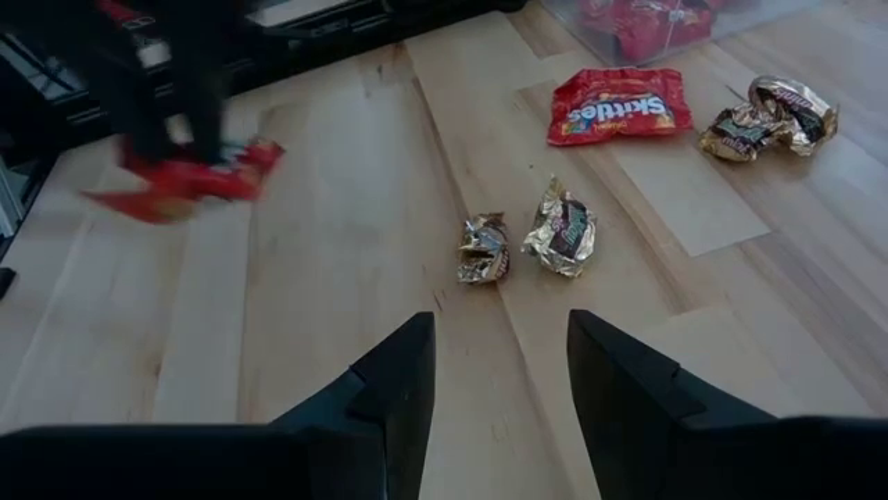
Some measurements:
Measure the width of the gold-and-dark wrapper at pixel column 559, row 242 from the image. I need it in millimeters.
It's about 31 millimeters across.
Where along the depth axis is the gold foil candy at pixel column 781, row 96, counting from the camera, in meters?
Approximately 0.238 meters.
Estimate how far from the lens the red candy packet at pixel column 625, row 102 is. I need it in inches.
11.0 inches, roughly.
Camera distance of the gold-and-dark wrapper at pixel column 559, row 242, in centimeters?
Around 21.7 centimeters.
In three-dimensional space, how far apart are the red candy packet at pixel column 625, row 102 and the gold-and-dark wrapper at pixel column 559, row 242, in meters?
I get 0.122 meters.
